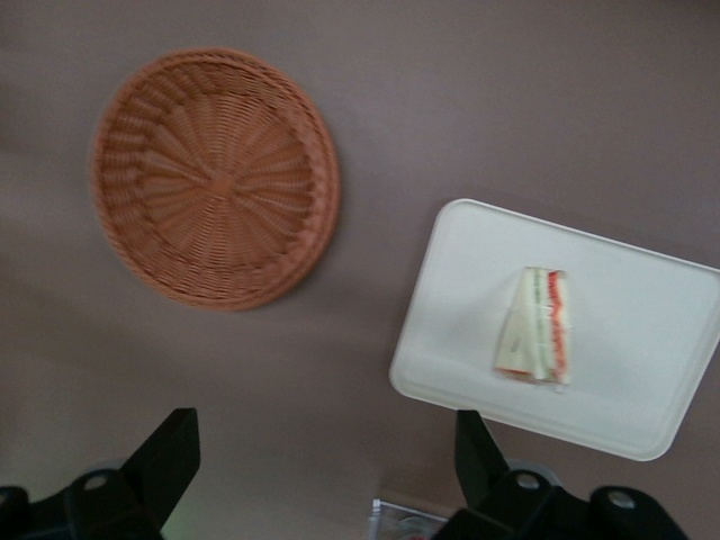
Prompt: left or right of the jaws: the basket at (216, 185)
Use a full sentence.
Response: Compared with the jaws, the basket at (216, 185) is off to the left.

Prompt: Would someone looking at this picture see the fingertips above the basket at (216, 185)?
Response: No.

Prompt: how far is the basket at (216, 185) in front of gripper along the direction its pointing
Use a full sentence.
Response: The basket at (216, 185) lies ahead of the gripper tips, along the gripper axis, by 39.5cm.

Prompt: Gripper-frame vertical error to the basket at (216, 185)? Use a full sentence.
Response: The TCP, moving up or down in the tool frame to center on the basket at (216, 185), needs to go 10.0cm up.

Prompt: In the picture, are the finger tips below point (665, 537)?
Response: No.

